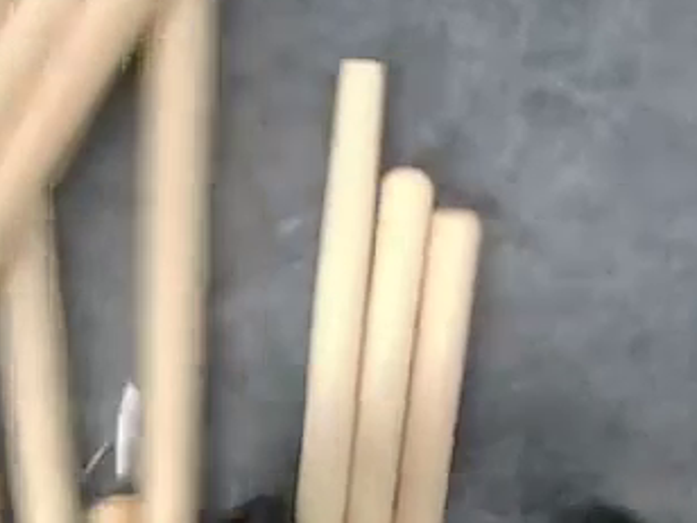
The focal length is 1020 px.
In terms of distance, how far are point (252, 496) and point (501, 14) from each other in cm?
5.9

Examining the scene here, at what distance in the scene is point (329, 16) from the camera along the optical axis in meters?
0.105

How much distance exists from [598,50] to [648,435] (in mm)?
42

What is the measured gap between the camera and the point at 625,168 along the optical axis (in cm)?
10.7

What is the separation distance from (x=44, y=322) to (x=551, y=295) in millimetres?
54

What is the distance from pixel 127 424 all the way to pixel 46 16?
44 millimetres

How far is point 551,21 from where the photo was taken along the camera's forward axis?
0.104 metres

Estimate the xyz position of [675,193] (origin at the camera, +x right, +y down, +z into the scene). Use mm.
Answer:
(34, -7, 107)

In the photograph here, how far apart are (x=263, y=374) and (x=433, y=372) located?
0.062 ft

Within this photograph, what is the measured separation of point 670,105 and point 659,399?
0.032 meters

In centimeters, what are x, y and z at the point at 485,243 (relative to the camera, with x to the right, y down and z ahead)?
(1.5, -0.2, 10.9)

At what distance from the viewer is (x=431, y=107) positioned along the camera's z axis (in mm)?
106

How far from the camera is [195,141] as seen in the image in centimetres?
10.3

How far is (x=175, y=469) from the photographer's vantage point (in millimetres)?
111

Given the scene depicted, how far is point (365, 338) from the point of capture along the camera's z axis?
10.7 cm

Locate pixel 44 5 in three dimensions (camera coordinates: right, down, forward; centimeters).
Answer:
(-2.8, -2.3, 9.7)

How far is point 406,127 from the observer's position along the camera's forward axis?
107mm

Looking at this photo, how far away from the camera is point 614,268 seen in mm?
109
